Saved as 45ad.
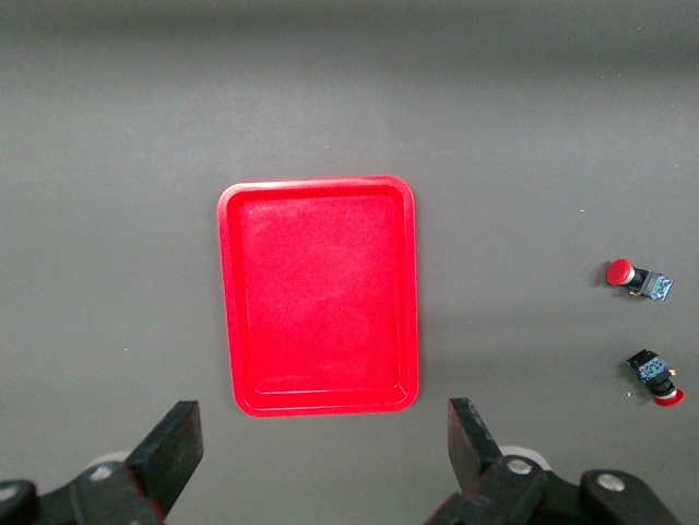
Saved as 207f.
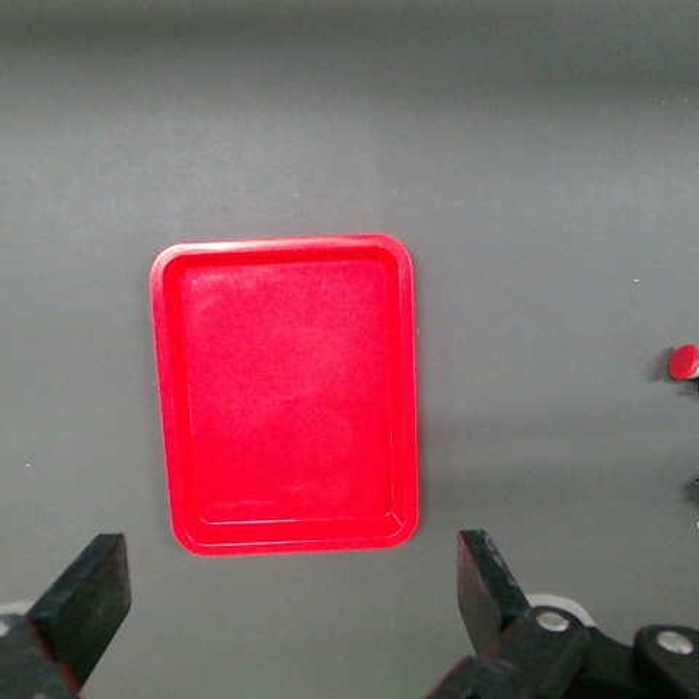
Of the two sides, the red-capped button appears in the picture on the right.
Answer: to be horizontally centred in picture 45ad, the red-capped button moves left.
